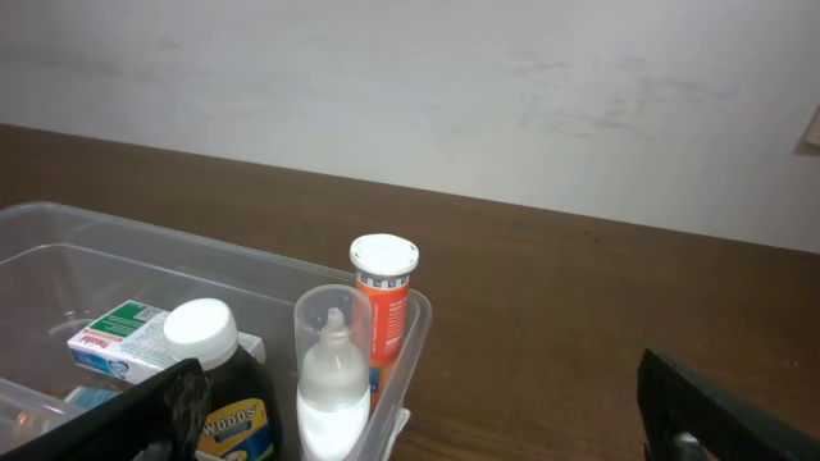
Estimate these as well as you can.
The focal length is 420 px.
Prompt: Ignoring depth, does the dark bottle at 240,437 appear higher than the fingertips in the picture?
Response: No.

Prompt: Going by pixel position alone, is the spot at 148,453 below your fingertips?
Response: Yes.

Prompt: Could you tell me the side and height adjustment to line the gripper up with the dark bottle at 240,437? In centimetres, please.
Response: For a straight-on approach to the dark bottle at 240,437, shift the end effector 8.6 cm to the left and 11.4 cm down.

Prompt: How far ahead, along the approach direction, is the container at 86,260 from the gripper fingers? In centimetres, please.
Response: To be level with the container at 86,260, the gripper must still advance 21.9 cm.

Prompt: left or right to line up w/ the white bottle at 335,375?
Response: With respect to the fingers, the white bottle at 335,375 is located on the left.

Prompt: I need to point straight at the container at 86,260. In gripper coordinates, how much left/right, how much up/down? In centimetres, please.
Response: The sideways and vertical offset from the gripper's axis to the container at 86,260 is 26.0 cm to the left and 9.0 cm down.

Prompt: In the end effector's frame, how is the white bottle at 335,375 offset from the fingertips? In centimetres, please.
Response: The fingertips will meet the white bottle at 335,375 after a gripper-frame move of 2.9 cm to the left, 5.1 cm down and 5.4 cm forward.

